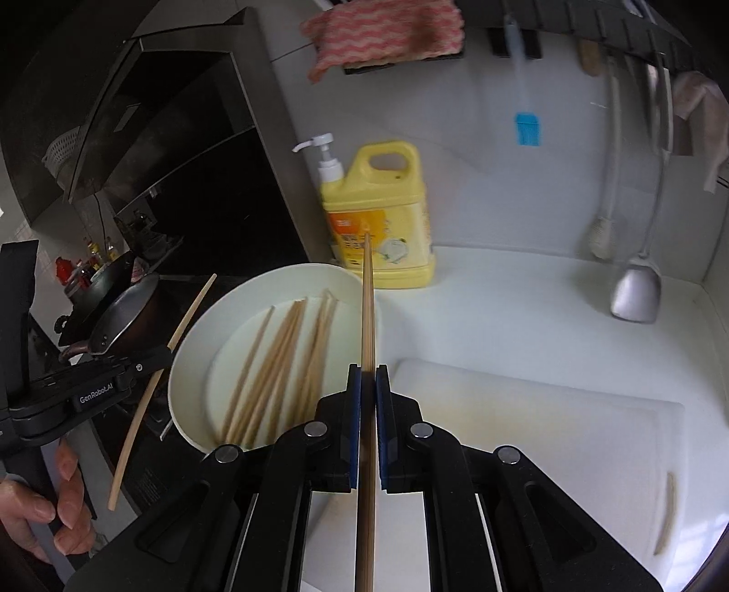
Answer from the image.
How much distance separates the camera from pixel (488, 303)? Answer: 37.3 centimetres
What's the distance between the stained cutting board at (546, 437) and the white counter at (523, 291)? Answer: 22.9 centimetres
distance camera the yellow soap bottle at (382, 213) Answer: 34.3 centimetres
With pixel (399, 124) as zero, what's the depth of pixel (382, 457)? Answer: -25.2 centimetres
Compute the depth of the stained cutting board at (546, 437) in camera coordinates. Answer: 21.1 centimetres
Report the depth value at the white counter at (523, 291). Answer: 37.2 centimetres
